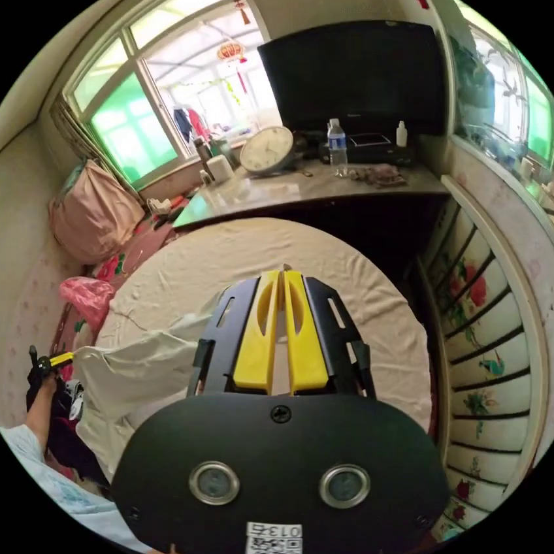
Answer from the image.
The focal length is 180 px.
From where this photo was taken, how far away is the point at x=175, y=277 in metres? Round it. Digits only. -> 0.61
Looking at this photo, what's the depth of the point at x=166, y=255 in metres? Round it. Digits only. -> 0.71
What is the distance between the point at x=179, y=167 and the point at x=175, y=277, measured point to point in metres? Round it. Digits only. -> 1.05
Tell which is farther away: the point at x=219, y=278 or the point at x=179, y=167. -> point at x=179, y=167
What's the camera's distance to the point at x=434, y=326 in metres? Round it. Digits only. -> 0.66
